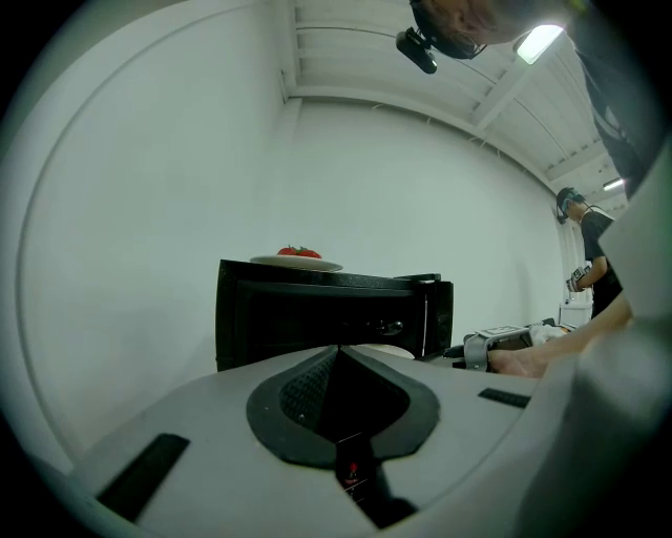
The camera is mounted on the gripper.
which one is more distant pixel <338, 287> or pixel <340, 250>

pixel <340, 250>

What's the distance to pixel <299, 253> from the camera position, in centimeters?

~24.1 cm

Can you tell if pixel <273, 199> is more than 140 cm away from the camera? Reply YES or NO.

NO

